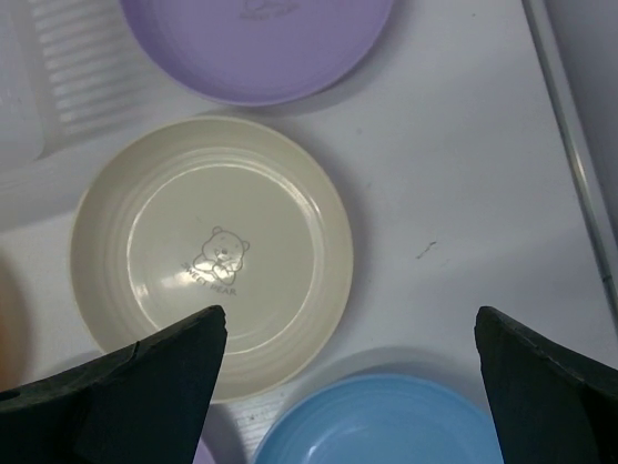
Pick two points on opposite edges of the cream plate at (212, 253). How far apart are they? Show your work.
True span ≈ 19.7 cm
Edges: (85, 193), (342, 311)
Span in the image = √((342 - 85)² + (311 - 193)²) = 283 px
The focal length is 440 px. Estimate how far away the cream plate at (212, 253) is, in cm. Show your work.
Distance from the camera = focal length · true span / span in the image = 440 · 19.7 / 283 = 30.6 cm
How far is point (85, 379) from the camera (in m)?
0.085
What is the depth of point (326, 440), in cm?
31.9
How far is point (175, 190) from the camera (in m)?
0.319
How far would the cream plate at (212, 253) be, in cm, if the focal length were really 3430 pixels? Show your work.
Distance from the camera = focal length · true span / span in the image = 3430 · 19.7 / 283 = 238.8 cm
